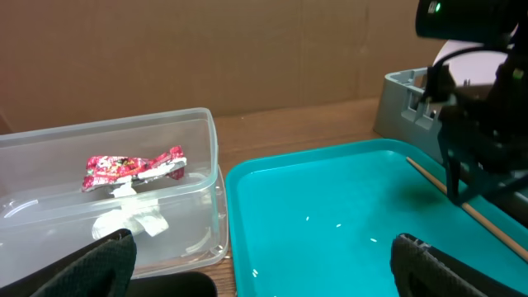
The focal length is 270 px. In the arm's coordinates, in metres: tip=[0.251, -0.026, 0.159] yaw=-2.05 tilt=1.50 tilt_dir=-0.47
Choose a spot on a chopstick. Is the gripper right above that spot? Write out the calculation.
Chopstick: at (508, 242)
Spot straight below the gripper: below the picture
Offset right in the picture ≈ 0.248 m
Offset up in the picture ≈ 0.126 m
Picture right, in the arm's axes = (cos(yaw), sin(yaw)) = (cos(-2.05), sin(-2.05)) = (-0.461, -0.887)
Picture up, in the arm's axes = (-sin(yaw), cos(yaw)) = (0.887, -0.461)
Move = offset right × picture right + offset up × picture up = 0.248 × (-0.461, -0.887) + 0.126 × (0.887, -0.461) = (-0.003, -0.278) m
Target = tip + move = (0.251, -0.026) + (-0.003, -0.278) = (0.248, -0.304) m
Length of the move = √((-0.003)² + (-0.278)²) = 0.278 m
Lined up (within 0.02 m)? 0.278 ≥ 0.02, so no
